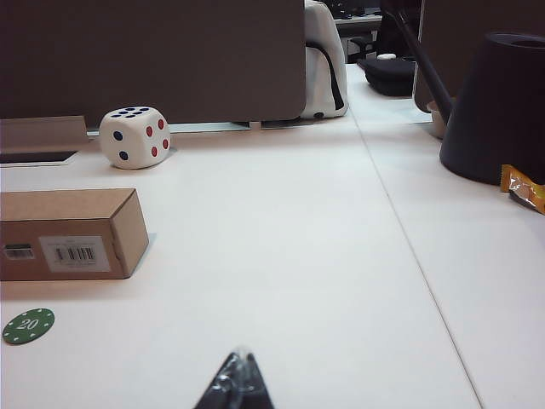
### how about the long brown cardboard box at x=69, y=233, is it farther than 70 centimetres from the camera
No.

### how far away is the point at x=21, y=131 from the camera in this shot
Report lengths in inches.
29.0 inches.

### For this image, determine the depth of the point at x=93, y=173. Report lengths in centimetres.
61.6 centimetres.

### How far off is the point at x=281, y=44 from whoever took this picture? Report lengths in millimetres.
678 millimetres.

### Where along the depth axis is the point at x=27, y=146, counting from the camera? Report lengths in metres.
0.747 metres.

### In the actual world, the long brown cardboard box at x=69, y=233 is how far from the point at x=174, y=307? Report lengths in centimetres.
11.8 centimetres.

